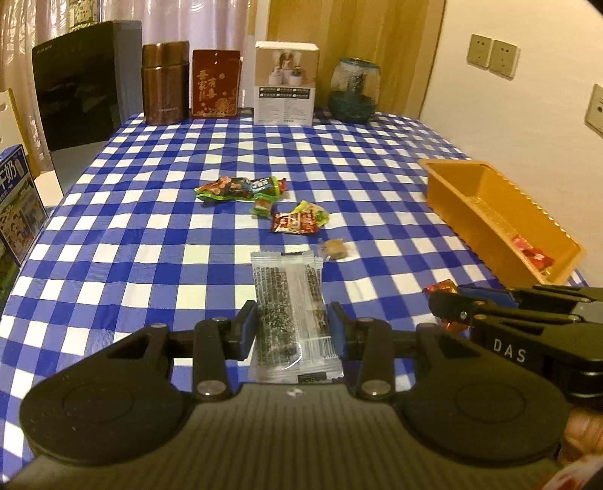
Give the depth of the surface at (330, 80) relative to the camera. Measure in centimeters. Answer: 65.7 cm
Which is closer: the surface at (266, 45), the surface at (280, 297)? Answer: the surface at (280, 297)
Kindly provide the distance between the surface at (330, 80) and the surface at (389, 202). Measure in centimeters. Answer: 45.1 cm
Does the gap between the lens and the surface at (108, 277) exceed 51 cm? Answer yes or no. Answer: no
